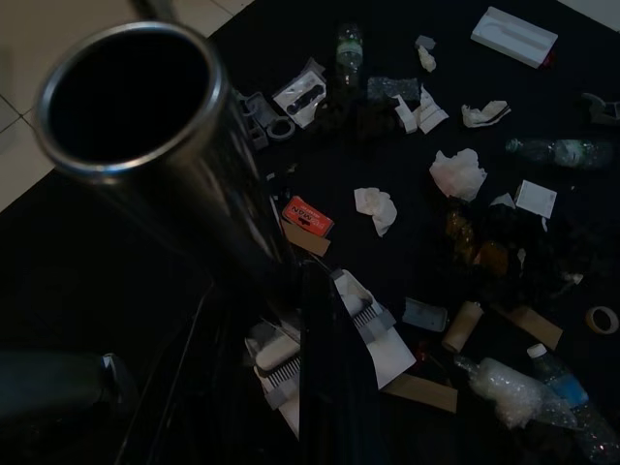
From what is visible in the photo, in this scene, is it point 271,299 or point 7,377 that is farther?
point 7,377

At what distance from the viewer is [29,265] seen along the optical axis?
66.8 centimetres

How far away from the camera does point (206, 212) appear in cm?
6.5

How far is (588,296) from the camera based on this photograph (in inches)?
23.65

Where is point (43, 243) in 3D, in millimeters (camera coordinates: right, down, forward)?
(-469, 25, 680)

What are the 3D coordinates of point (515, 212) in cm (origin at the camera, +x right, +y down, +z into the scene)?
(28.7, -2.3, 54.7)

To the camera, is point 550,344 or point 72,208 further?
point 72,208

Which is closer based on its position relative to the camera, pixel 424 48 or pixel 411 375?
pixel 411 375

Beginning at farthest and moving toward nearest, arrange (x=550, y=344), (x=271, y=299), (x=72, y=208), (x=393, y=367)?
(x=72, y=208) → (x=550, y=344) → (x=393, y=367) → (x=271, y=299)

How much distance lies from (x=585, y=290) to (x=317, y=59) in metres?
0.62

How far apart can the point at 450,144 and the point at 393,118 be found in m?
0.11

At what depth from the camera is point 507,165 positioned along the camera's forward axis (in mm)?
678

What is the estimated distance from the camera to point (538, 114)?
71.3cm

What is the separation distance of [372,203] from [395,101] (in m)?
0.20

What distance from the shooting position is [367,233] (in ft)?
2.13

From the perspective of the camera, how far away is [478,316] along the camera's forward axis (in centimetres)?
57.9

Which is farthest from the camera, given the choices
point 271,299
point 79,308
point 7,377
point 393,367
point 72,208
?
point 72,208

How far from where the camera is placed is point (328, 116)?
689 millimetres

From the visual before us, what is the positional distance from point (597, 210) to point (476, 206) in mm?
198

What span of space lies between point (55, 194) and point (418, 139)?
667 mm

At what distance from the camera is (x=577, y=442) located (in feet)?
1.63

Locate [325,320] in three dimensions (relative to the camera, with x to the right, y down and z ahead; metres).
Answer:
(0.003, 0.018, 0.076)

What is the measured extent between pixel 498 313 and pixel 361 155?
1.118 ft
